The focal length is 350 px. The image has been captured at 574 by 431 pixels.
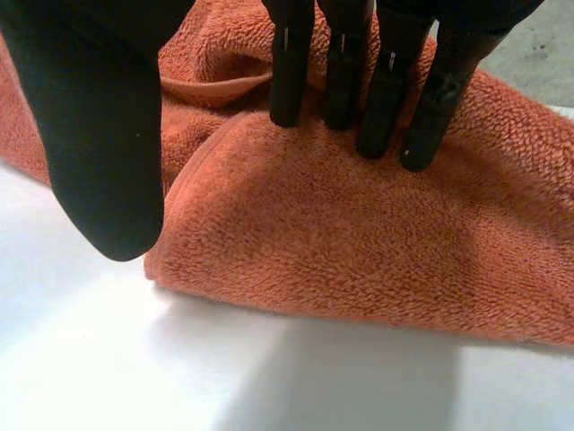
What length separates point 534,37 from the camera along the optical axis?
0.51 m

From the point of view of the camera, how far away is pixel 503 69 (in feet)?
1.77

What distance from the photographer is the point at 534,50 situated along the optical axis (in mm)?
512

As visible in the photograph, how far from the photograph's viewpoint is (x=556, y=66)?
0.51 meters

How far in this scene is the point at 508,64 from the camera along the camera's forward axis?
53.4cm

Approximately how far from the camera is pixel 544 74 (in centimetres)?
51.9

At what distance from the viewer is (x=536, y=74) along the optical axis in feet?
1.72
